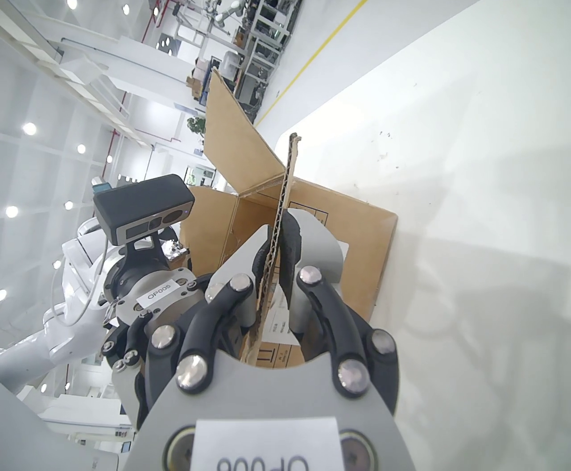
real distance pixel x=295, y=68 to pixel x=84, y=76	4.88 m.
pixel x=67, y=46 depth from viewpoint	4.09 m.
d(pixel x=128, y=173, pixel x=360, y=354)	8.90 m.
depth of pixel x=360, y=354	0.06 m.
